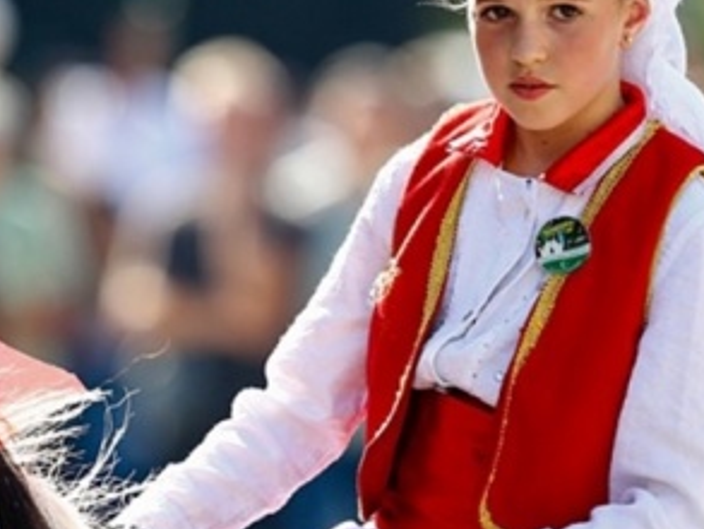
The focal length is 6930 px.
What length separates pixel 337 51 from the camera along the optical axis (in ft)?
116

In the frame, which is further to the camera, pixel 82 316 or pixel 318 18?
pixel 318 18

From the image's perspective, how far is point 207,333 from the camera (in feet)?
86.2

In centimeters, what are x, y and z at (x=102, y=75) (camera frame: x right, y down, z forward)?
(-123, -93, 3413)

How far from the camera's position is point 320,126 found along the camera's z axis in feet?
100

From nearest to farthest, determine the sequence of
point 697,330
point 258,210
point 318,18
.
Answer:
1. point 697,330
2. point 258,210
3. point 318,18

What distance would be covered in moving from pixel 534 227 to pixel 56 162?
22.2 metres

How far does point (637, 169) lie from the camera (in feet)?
33.8

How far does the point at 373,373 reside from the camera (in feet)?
35.0

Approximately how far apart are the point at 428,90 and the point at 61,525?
20504 mm

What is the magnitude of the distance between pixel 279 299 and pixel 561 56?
16.3 m

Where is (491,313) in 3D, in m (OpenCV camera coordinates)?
(0.21, 0.07, 10.38)

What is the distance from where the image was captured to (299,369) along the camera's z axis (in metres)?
11.1

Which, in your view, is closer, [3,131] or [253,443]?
[253,443]

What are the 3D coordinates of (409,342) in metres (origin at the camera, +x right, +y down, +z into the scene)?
(0.09, 0.12, 10.55)

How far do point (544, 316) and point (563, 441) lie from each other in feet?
0.65

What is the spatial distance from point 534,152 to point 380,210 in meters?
0.46

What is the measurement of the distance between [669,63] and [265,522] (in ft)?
51.3

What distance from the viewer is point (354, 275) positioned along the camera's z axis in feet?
36.2

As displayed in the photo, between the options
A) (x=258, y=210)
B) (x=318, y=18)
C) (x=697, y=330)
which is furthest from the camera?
(x=318, y=18)

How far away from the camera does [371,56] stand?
1358 inches

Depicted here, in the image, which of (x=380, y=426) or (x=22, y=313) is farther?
(x=22, y=313)

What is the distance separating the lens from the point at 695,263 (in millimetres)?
10041
